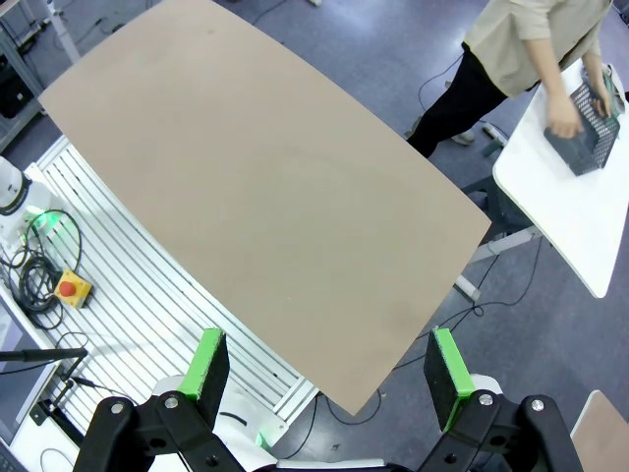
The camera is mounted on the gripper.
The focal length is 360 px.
How far is the red button near (69, 289) from me, looking through this camera?
a: 472 mm b: 698 mm c: 216 mm d: 319 mm
b: 698 mm
I want to know how far the spot at (311, 135) is from the camera.
a: 511 mm b: 837 mm
b: 837 mm
Estimate the true distance between the red button near (69, 289) and the spot at (40, 432).
a: 3649 mm b: 422 mm c: 1778 mm d: 867 mm
b: 422 mm
What's the spatial distance between the spot at (77, 101) and the spot at (311, 135)?
a: 654 mm b: 1294 mm
a: 654 mm
Could you check if the spot at (249, 173) is closer to the camera than 400 mm?
a: Yes b: No
b: No
From this vantage point, how far off is the spot at (40, 432)?
a: 364 mm b: 1127 mm c: 640 mm
c: 640 mm
